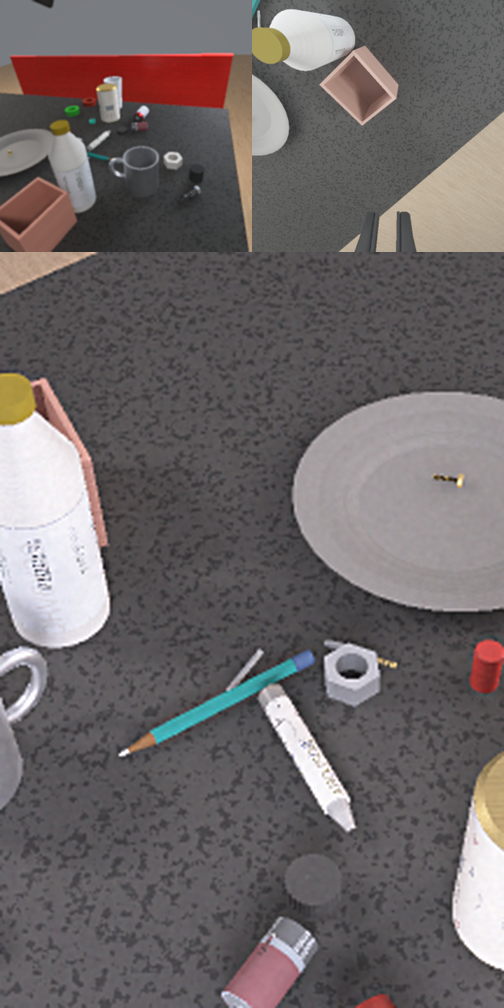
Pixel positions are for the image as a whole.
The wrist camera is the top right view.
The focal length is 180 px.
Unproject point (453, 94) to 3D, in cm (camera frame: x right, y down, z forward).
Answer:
(15.3, -6.4, 34.9)

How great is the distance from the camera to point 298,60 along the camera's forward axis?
0.672 feet

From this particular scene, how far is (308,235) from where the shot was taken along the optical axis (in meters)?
0.655

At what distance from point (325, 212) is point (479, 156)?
3.705 ft

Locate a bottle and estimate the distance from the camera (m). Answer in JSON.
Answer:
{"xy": [302, 39], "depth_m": 0.195}

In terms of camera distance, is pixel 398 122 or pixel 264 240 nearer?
pixel 398 122

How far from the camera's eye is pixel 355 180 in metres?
0.501

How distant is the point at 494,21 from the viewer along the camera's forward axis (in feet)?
0.913

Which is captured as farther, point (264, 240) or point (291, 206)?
point (264, 240)

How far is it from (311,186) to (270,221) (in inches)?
9.43

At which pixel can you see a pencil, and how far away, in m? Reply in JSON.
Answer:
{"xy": [252, 9], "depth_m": 0.326}

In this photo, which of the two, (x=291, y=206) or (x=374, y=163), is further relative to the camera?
(x=291, y=206)

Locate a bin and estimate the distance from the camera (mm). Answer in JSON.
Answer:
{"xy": [361, 85], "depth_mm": 366}

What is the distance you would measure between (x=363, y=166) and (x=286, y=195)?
267 mm

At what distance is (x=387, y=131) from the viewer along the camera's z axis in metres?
0.413

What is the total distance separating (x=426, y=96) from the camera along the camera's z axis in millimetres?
359

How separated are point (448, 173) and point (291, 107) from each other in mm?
1271

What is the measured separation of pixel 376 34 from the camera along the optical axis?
32.0 centimetres

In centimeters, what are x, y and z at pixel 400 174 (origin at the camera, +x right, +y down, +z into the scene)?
(6.1, 12.8, 47.0)

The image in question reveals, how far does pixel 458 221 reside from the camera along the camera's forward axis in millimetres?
1616
